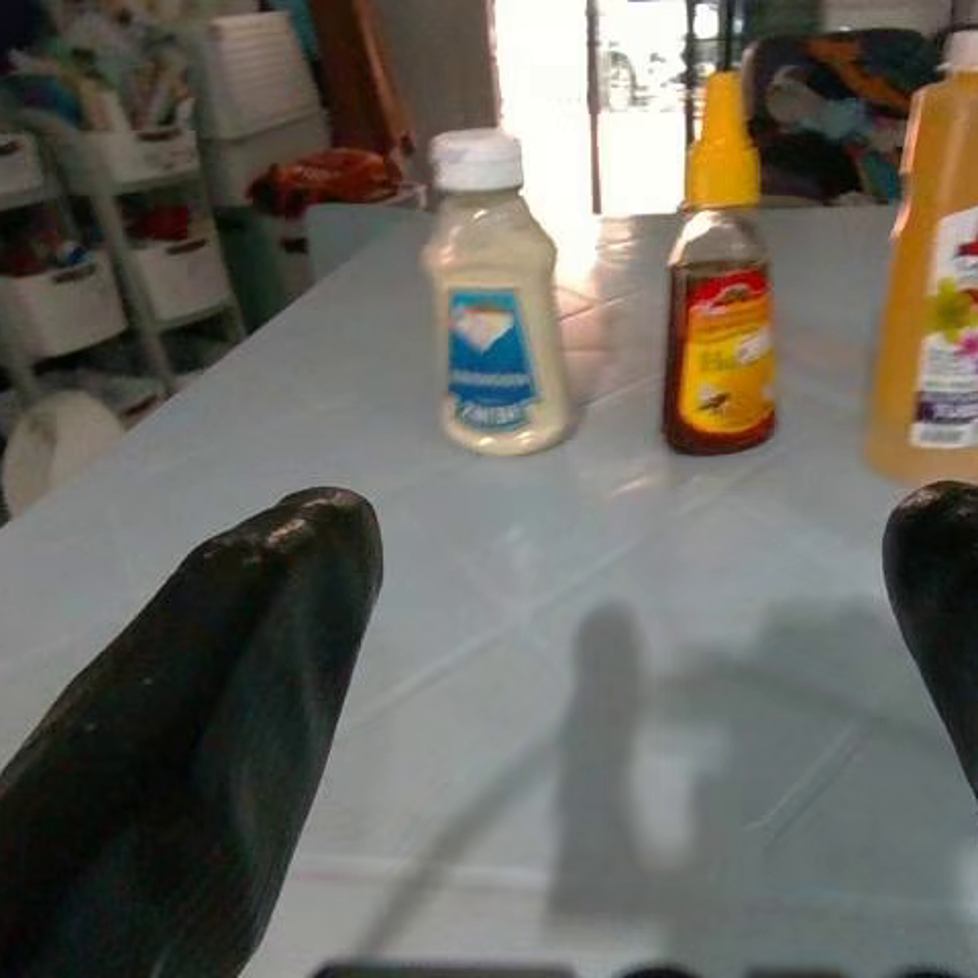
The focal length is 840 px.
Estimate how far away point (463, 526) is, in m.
0.354
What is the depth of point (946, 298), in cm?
31.7
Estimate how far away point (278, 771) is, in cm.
7.4
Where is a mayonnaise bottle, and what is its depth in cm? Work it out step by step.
Position in the image: (490, 259)
Edges: (473, 131), (512, 452)
Size in pixels = sqrt((512 - 473)**2 + (452 - 131)**2) = 323 px
Real size ~ 14.2 cm
Distance from the camera = focal length * real size / size in pixels = 840 * 14.2 / 323 = 36.9 cm
